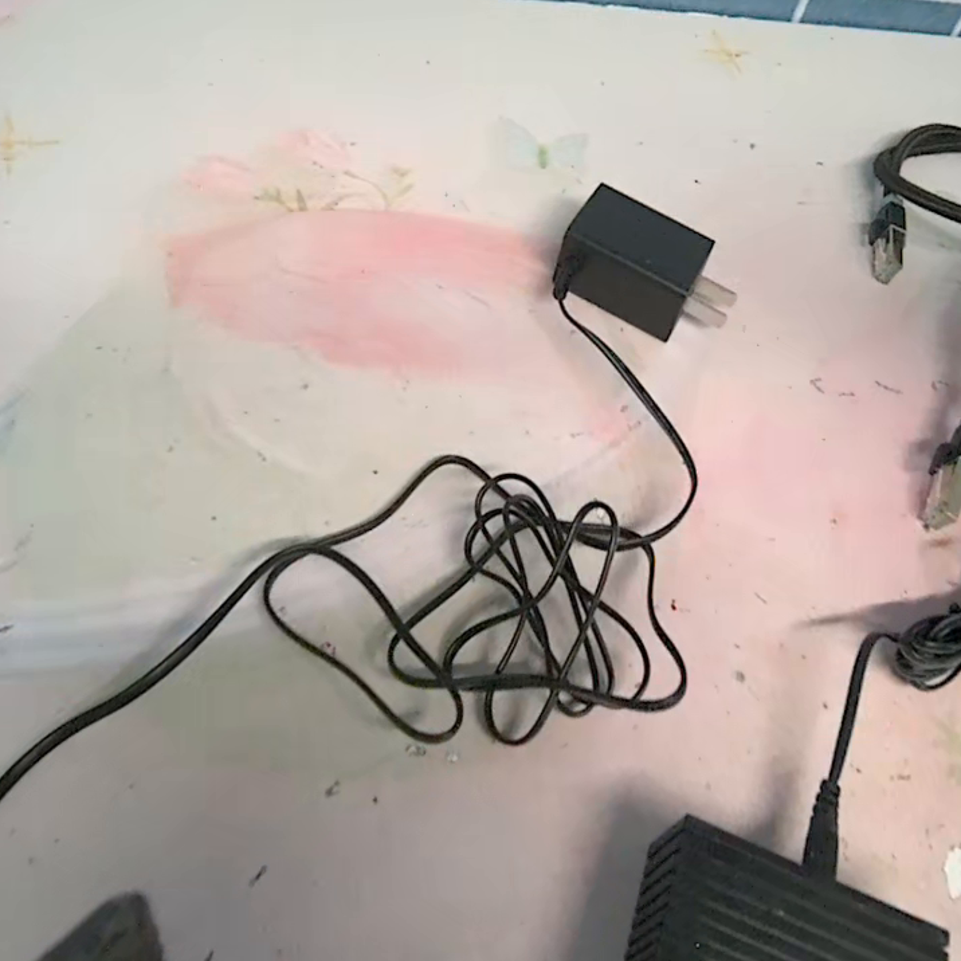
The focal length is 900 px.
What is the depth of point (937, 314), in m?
0.389
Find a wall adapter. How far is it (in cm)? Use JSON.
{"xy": [630, 259], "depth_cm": 32.1}
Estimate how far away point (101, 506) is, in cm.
24.6
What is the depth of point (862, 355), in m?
0.361
